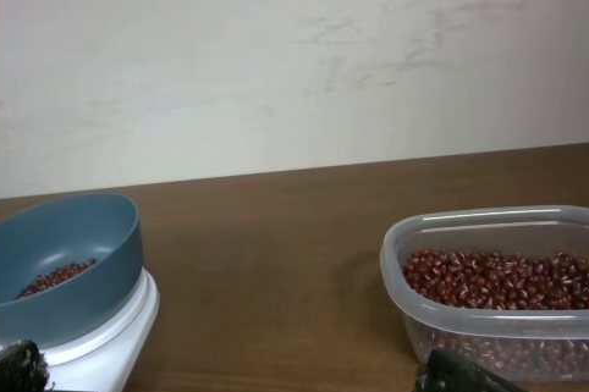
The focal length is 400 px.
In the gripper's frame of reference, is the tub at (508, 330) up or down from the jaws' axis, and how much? 7.2 cm down
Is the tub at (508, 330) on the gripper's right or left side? right
